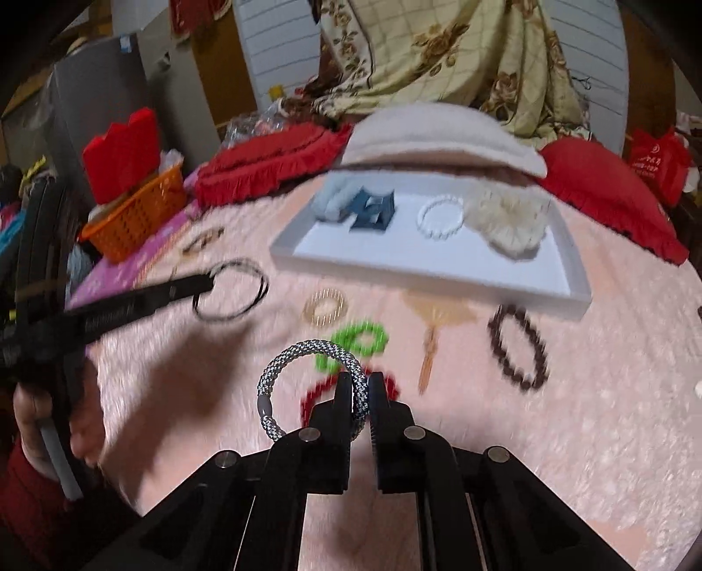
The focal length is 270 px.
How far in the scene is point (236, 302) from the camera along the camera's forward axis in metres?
0.278

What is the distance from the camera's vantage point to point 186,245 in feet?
1.317

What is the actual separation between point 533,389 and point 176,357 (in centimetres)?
33.3

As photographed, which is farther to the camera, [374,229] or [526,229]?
[374,229]

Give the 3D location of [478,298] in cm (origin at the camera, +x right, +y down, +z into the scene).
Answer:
(11.3, -1.2, 22.4)

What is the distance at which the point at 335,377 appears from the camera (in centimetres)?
19.9

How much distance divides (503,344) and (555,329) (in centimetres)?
6.0

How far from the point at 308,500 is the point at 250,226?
0.379 metres

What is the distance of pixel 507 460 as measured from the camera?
0.200 feet

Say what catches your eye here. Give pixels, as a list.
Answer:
- grey-and-white woven bangle (297, 352)

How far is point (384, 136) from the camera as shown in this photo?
0.416 m

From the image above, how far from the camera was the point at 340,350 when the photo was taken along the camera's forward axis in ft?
0.442

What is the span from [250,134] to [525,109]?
1.015m

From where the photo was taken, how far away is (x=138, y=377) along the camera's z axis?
0.226 meters

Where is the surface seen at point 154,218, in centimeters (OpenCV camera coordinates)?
(-48.1, -22.7, 49.5)

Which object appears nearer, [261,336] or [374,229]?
[261,336]

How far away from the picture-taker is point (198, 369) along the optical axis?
0.740 ft

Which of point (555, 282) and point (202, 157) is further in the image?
point (202, 157)
